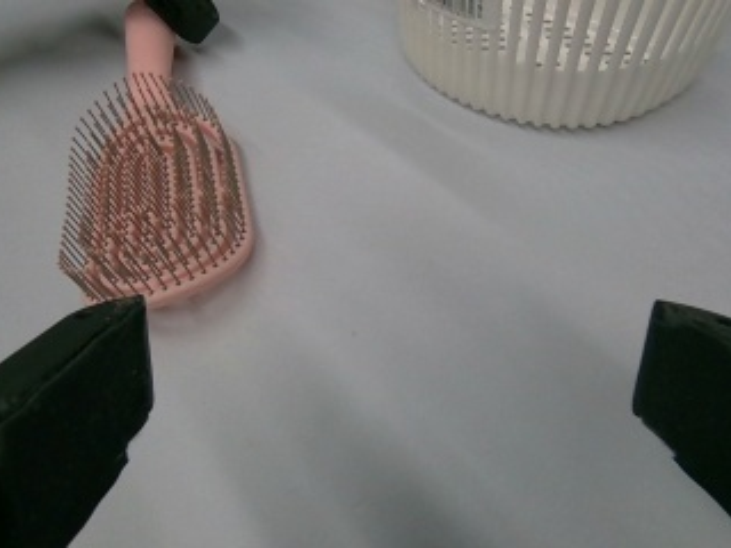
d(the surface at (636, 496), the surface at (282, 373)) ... 10.9 cm
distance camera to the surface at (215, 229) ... 19.9 cm
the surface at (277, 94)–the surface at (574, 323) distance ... 18.8 cm
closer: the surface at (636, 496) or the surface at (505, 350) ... the surface at (636, 496)
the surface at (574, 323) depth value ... 16.9 cm
